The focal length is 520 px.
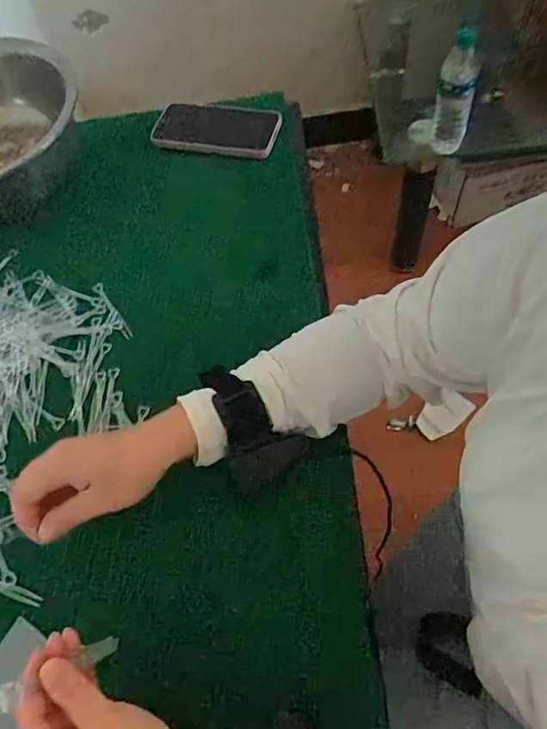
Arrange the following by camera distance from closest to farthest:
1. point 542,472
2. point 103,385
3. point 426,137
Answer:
point 542,472 < point 103,385 < point 426,137

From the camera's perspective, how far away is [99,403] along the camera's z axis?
19.01 inches

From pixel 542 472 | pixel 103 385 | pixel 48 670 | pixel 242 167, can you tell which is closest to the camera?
pixel 542 472

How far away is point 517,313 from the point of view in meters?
0.294

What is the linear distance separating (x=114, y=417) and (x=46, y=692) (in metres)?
0.223

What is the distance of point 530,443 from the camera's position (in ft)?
0.960

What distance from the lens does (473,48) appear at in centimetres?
86.8

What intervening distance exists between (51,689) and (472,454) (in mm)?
302

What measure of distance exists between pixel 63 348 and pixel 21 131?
349 mm

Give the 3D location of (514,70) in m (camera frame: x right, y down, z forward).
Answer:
(0.468, -0.569, 1.007)

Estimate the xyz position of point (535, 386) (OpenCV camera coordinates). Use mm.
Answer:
(145, 12, 288)

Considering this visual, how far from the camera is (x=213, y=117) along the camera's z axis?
64.8 cm

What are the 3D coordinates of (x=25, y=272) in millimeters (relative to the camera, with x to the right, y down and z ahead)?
(-274, -101, 574)

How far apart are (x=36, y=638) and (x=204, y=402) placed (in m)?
0.219

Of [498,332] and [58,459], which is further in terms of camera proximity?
[58,459]

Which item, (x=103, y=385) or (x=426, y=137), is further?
(x=426, y=137)

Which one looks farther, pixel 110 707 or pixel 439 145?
pixel 439 145

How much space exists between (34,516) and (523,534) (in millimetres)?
325

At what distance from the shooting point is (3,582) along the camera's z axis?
16.55 inches

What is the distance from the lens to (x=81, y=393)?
492mm

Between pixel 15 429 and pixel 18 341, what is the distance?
0.305 feet

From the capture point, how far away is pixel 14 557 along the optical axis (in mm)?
429

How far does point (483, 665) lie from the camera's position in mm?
381
